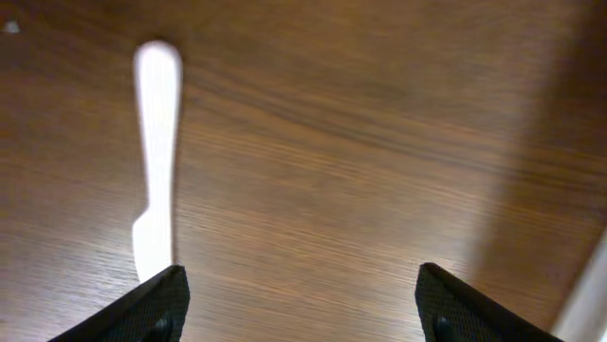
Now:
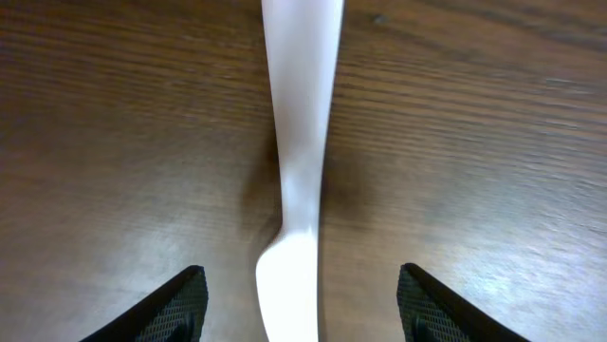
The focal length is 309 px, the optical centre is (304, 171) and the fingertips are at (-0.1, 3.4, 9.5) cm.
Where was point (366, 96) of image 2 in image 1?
[193, 137]
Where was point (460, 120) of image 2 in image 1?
[242, 153]
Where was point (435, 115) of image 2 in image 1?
[229, 149]
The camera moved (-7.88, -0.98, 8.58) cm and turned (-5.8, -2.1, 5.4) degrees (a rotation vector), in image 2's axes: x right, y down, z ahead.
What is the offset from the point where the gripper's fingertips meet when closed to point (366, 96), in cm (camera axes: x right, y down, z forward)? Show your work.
Same point in image 1: (193, 137)
Lens distortion: small
With the camera's turn undone = (193, 137) rotated by (5.8, 2.1, -5.4) degrees = (200, 116)
Disparity in x = 200 - 366 = -166 px
Pixels from centre = 200 - 304 = -104 px
Depth = (focal length * move right - pixels from centre * move ahead) / disparity = (309 * (-7.88) - (-104) * 8.58) / (-166) = (-2434.92 - (-892.32)) / (-166) = -1542.6 / (-166) = 9.3 cm
Right of the camera = (x - centre x) * depth / focal length = (366 - 304) * 9.3 / 309 = 1.9 cm
Down from the camera = (y - centre y) * depth / focal length = (96 - 171) * 9.3 / 309 = -2.3 cm
Offset = (right, down, depth) - fingertips = (1.9, -2.3, 9.3) - (-0.1, 3.4, 9.5) = (2.0, -5.7, -0.2) cm
Between the fingers? no
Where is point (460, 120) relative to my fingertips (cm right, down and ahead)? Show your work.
Same point in image 1: (242, 153)
Lens distortion: small
With the camera's turn undone = (242, 153) rotated by (5.8, 2.1, -5.4) degrees = (250, 127)
Disparity in x = 250 - 460 = -210 px
Pixels from centre = 250 - 304 = -54 px
Depth = (focal length * move right - pixels from centre * move ahead) / disparity = (309 * (-7.88) - (-54) * 8.58) / (-210) = (-2434.92 - (-463.32)) / (-210) = -1971.6 / (-210) = 9.4 cm
Right of the camera = (x - centre x) * depth / focal length = (460 - 304) * 9.4 / 309 = 4.7 cm
Down from the camera = (y - centre y) * depth / focal length = (120 - 171) * 9.4 / 309 = -1.6 cm
Offset = (right, down, depth) - fingertips = (4.7, -1.6, 9.4) - (-0.1, 3.4, 9.5) = (4.8, -5.0, -0.1) cm
Between the fingers? no
